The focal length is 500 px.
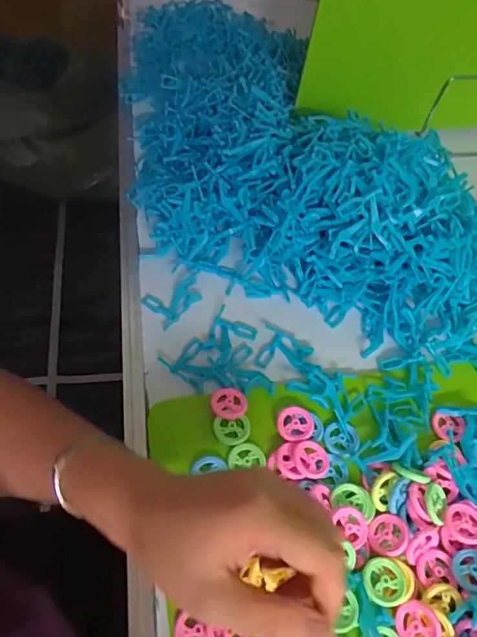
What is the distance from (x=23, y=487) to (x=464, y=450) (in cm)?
34.5

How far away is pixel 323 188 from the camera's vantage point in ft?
1.441

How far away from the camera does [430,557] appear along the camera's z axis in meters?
0.359

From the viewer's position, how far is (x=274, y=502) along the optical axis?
0.250m

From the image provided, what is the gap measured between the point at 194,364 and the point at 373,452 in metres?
0.164

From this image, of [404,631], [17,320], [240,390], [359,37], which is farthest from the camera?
[17,320]

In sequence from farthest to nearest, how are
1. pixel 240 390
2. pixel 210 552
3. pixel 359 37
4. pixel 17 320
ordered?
pixel 17 320
pixel 359 37
pixel 240 390
pixel 210 552

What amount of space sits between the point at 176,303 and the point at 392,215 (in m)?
0.206

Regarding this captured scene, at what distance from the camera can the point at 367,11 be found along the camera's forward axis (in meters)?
0.505

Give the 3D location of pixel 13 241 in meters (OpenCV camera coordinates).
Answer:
(-0.494, -0.169, 1.087)

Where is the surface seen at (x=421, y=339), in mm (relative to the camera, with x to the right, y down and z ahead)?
(170, 20, 463)

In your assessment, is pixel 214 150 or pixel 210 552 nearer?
pixel 210 552

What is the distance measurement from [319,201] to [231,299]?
0.403ft

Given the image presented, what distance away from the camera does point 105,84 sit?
3.341ft

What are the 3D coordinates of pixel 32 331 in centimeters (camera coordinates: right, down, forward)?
(-44.4, 2.7, 106.8)

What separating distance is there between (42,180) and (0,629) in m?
0.970

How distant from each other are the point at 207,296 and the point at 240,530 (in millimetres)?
268

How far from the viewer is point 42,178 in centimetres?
108.3

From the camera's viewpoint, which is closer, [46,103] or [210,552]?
[210,552]

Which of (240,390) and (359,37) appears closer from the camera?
(240,390)

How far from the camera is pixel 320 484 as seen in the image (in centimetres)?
37.5

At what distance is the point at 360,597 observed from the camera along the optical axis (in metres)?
0.340

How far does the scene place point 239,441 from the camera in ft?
1.296
